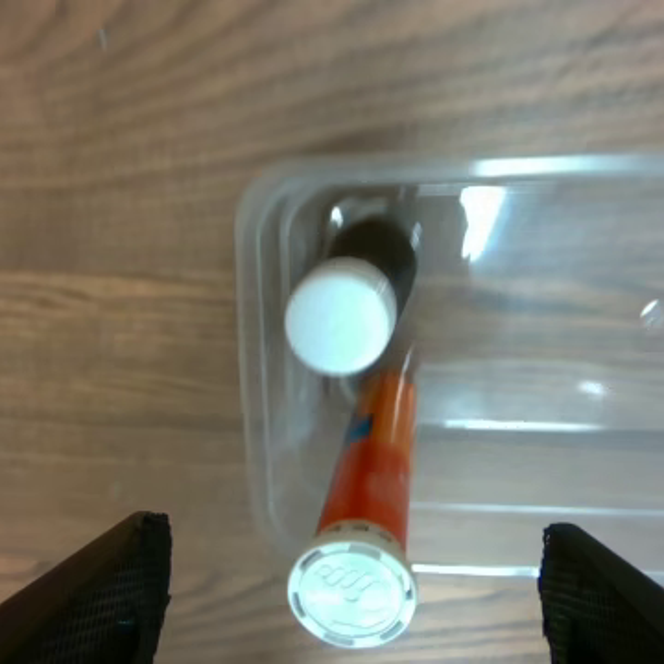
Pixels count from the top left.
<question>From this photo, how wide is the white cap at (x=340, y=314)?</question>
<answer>32 millimeters</answer>
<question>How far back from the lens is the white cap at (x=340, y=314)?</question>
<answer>160 millimeters</answer>
